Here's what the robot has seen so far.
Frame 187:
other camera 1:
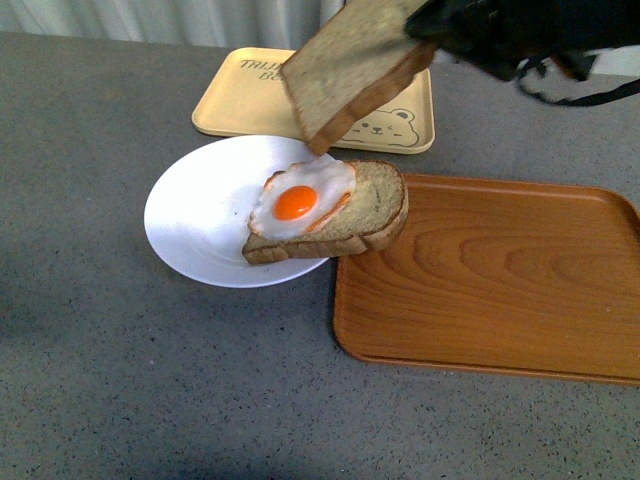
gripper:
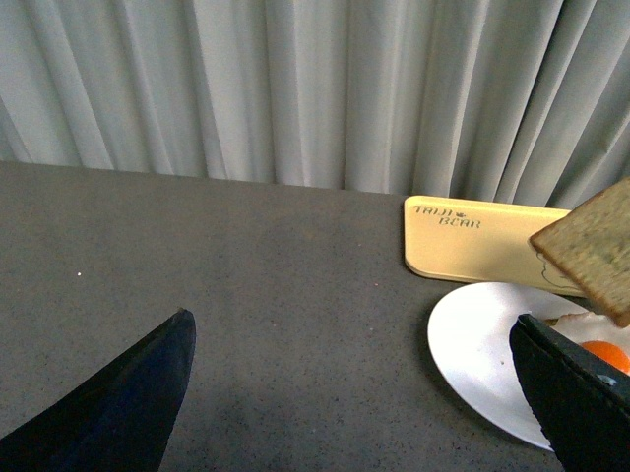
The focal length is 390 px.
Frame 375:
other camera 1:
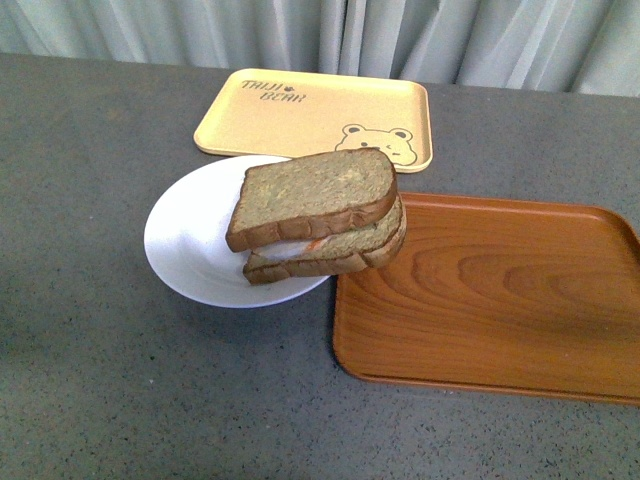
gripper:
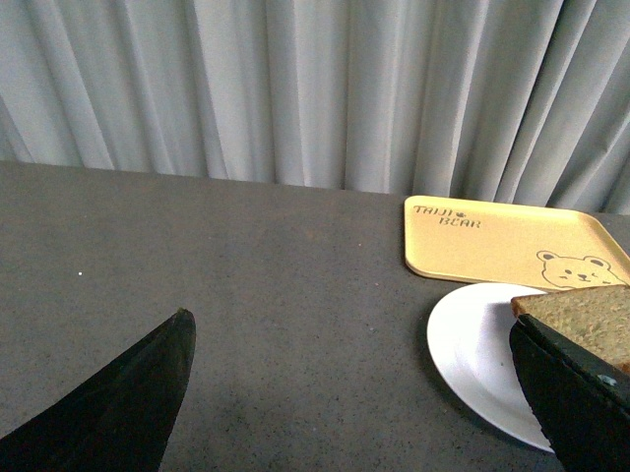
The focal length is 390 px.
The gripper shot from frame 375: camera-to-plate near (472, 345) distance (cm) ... 40.4
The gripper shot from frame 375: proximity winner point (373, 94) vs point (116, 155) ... point (373, 94)
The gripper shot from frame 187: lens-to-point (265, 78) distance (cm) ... 65.4
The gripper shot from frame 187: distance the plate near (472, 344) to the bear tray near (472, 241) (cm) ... 21.8
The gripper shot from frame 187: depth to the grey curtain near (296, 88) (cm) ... 62.5
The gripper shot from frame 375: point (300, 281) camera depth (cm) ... 50.2
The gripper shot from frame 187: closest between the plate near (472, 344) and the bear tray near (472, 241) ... plate
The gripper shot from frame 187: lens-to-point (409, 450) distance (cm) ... 31.7
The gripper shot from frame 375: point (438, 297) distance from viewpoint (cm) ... 47.8
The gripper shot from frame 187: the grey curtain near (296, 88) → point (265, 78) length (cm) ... 6.8
